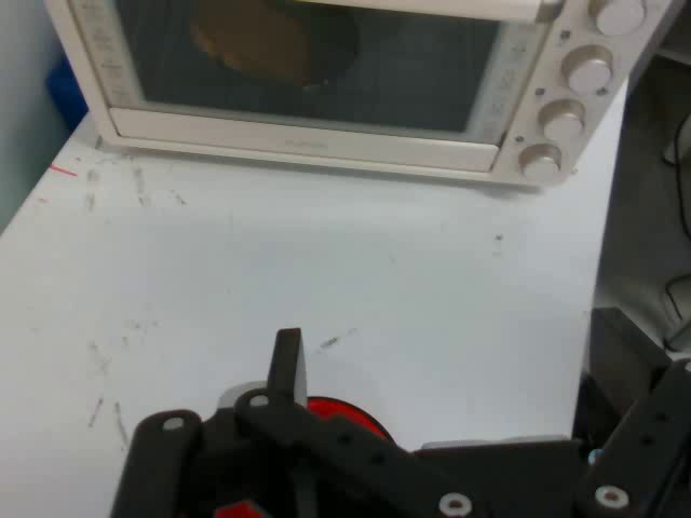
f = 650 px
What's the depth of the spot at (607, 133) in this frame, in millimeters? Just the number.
819
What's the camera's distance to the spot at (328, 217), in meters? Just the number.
0.725
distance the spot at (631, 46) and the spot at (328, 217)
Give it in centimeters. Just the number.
33.8
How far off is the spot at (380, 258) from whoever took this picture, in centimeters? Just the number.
70.3
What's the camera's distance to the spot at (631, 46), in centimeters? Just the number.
53.8
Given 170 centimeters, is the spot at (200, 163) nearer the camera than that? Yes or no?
yes
